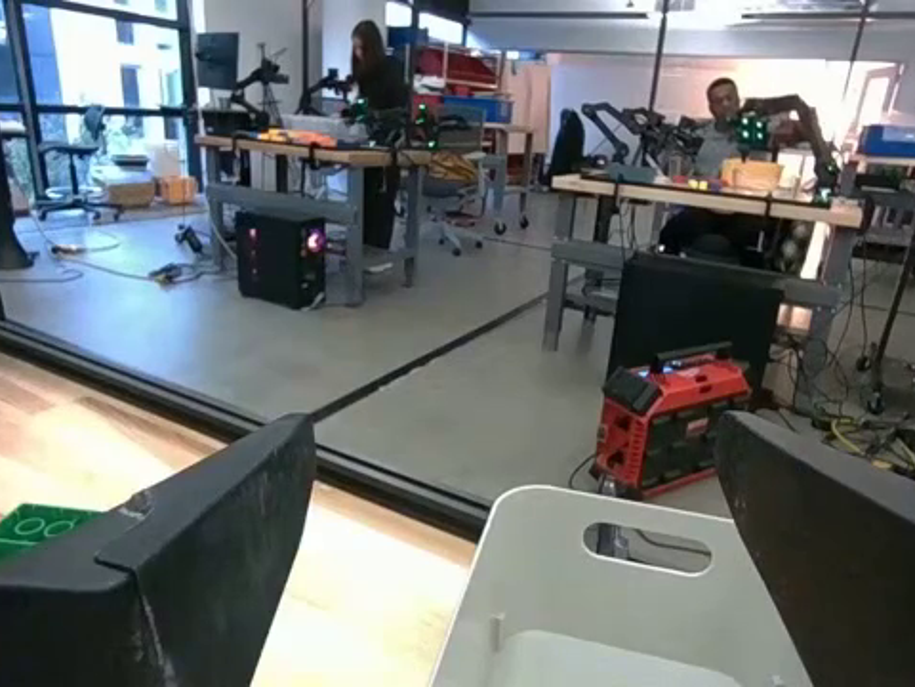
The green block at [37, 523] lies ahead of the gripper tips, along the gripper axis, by 18 cm.
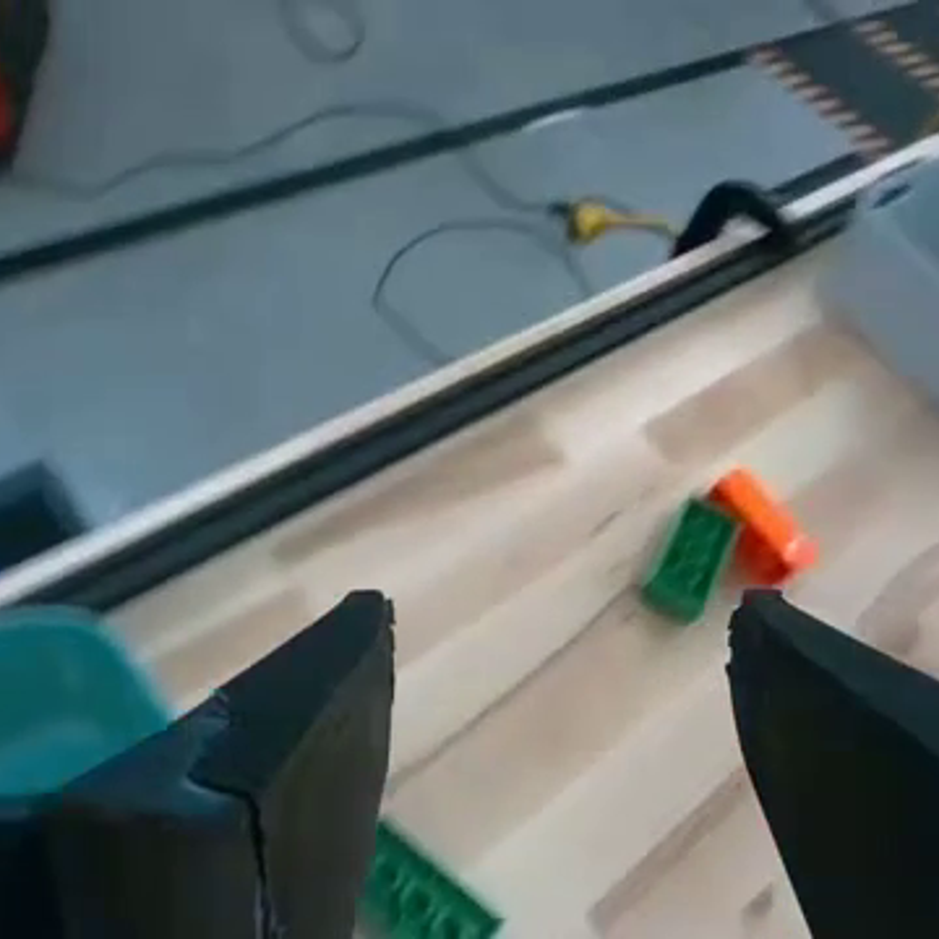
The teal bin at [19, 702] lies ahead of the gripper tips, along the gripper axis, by 18 cm.
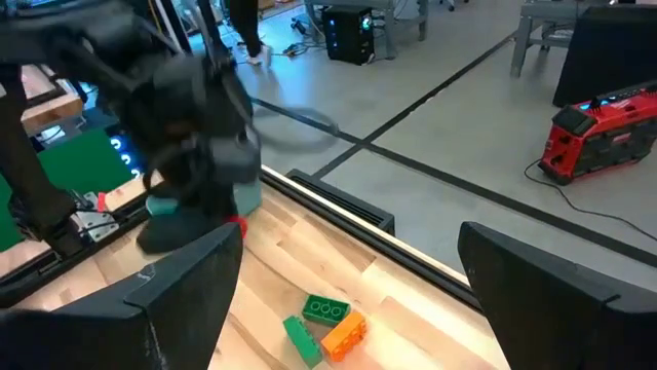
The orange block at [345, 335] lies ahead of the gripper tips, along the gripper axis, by 24 cm.
